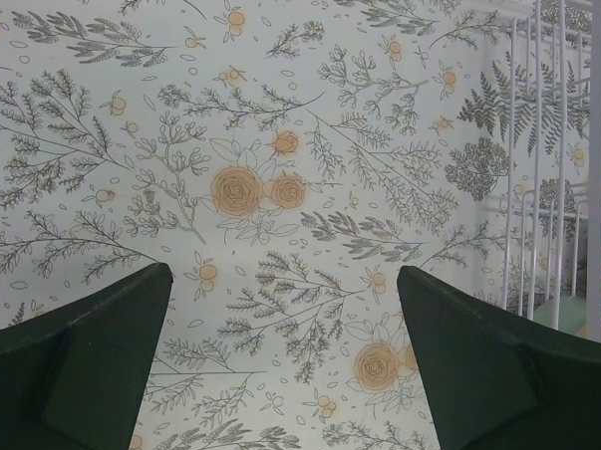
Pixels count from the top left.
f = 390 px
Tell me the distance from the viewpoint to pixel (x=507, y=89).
37.3 centimeters.
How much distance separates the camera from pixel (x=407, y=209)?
33.8 centimeters.
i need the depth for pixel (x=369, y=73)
33.7 centimeters.
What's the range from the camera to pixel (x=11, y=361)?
6.3 centimeters.
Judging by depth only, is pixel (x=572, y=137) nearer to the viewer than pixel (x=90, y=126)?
No.
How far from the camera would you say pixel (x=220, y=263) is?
29.5 centimeters.
